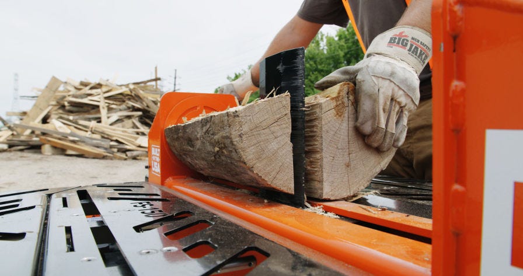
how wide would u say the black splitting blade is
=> about 81 millimetres
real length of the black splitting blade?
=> about 295 millimetres
